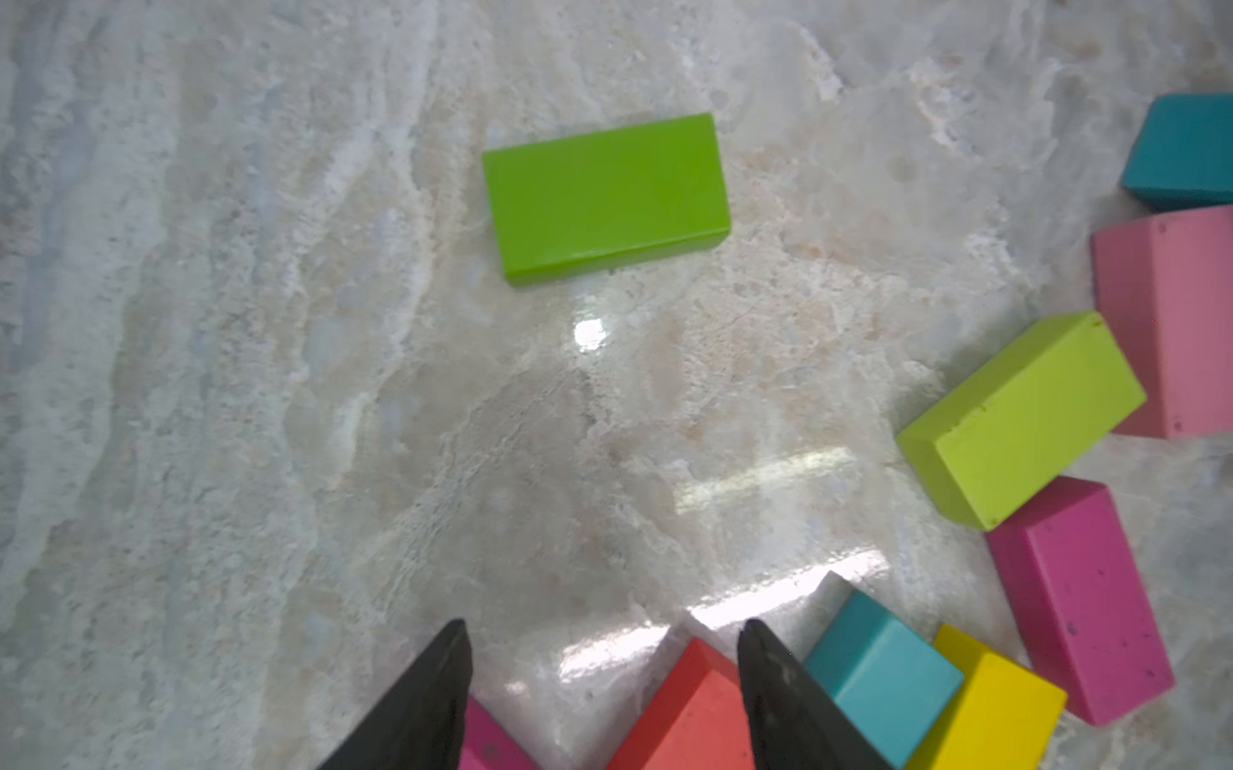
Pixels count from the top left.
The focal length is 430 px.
how far away is the magenta block @ <490, 740> from the camera in this shot
[cm]
Answer:
11.8 centimeters.
From end to end, how long is the green block @ <604, 196> in cm?
Answer:
5.9 centimeters.
Tell me the distance from the camera to the green block @ <604, 196>. [cm]
Answer:
10.8 centimeters.
What is the true 3D distance from the magenta block @ <490, 740> to the red block @ <688, 713> in cm?
Answer:
5.4 centimeters.
